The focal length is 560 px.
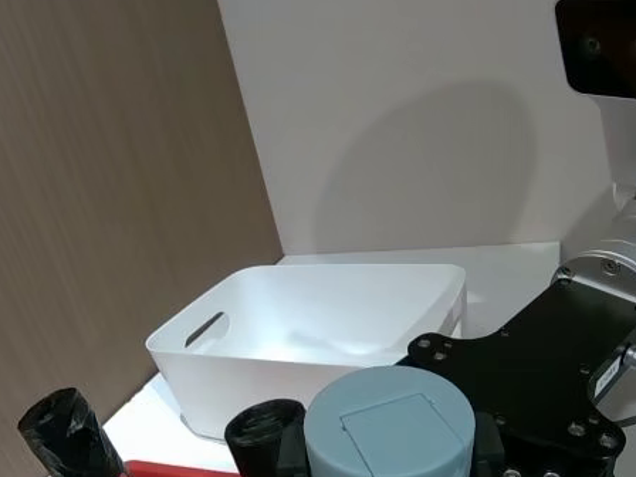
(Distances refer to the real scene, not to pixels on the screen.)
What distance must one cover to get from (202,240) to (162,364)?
1.033 ft

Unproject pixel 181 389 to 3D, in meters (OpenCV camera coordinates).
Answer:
(-0.135, 0.150, 0.561)

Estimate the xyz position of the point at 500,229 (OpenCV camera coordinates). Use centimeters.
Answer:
(29.1, -1.5, 87.4)

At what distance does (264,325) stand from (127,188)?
24.3 cm

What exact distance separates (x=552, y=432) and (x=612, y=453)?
19 mm

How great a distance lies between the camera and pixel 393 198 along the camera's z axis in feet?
3.014

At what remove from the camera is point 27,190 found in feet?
1.972

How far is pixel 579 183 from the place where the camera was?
803 millimetres

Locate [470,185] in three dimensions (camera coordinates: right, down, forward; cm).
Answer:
(23.9, -8.3, 86.4)

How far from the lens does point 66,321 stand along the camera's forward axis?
63.0cm

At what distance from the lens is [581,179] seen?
800 millimetres

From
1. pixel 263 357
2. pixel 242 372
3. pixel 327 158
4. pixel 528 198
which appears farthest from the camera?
pixel 327 158

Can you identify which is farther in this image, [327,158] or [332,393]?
[327,158]

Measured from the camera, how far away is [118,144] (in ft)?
2.341

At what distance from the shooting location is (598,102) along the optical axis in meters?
0.219

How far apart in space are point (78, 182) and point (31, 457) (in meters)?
0.297

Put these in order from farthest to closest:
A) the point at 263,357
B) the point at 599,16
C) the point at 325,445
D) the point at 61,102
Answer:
the point at 263,357 > the point at 61,102 > the point at 599,16 > the point at 325,445

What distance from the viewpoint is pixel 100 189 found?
0.685 m

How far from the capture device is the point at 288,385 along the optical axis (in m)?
0.490

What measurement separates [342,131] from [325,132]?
0.097ft

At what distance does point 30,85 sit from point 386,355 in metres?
0.486

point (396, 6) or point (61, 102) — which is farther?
point (396, 6)

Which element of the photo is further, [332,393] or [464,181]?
[464,181]
